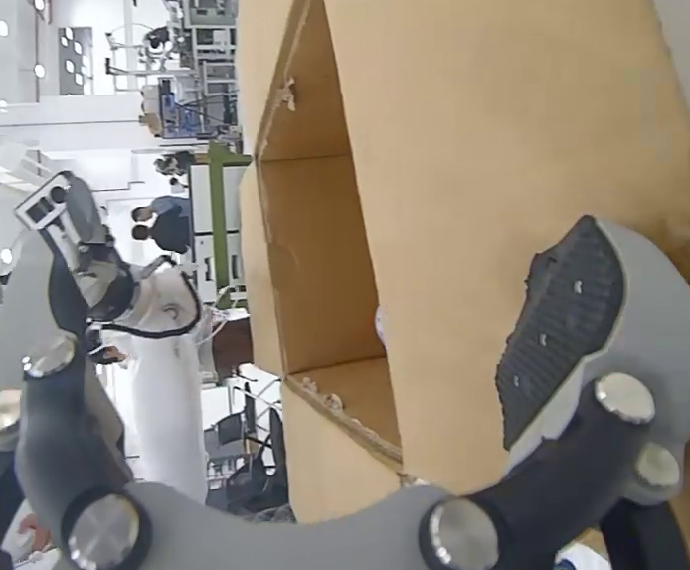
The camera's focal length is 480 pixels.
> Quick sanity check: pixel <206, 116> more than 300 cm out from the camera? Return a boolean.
true
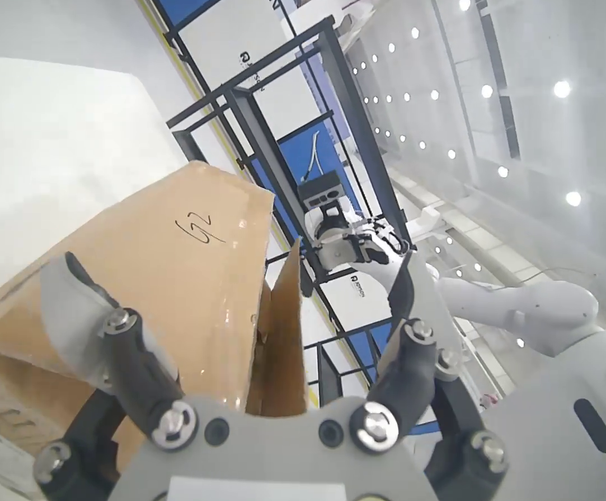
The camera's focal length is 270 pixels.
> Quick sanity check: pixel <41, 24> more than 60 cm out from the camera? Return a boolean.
true
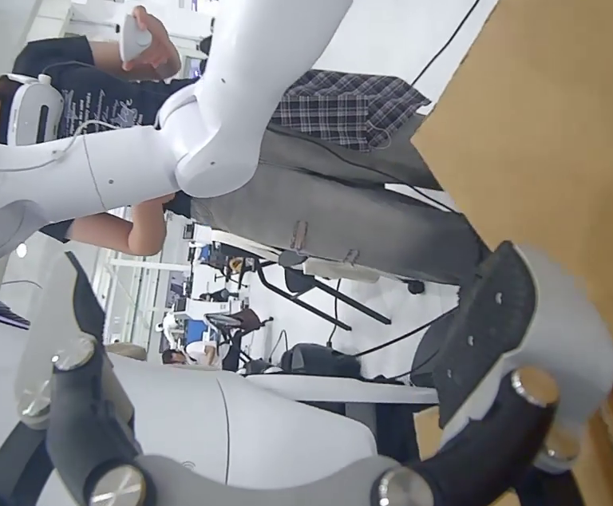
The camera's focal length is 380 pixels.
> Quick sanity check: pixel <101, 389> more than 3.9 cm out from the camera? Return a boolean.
true
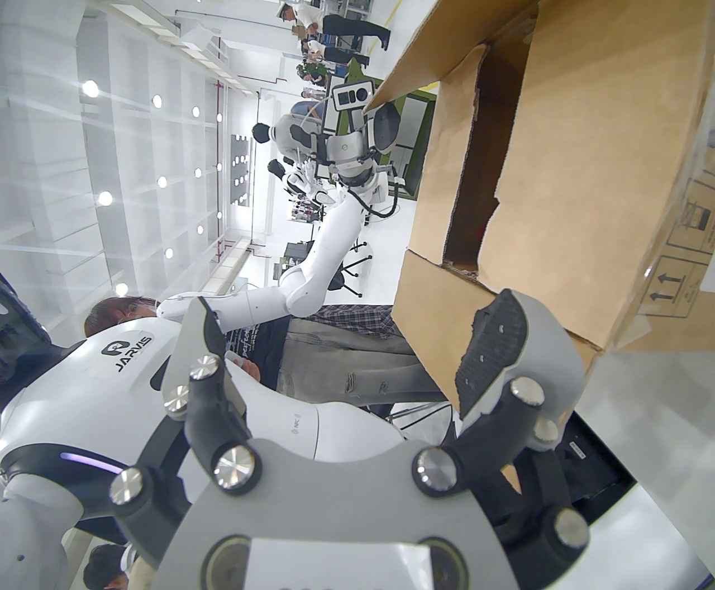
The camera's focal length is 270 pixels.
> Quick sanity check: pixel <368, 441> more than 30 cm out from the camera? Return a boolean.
true
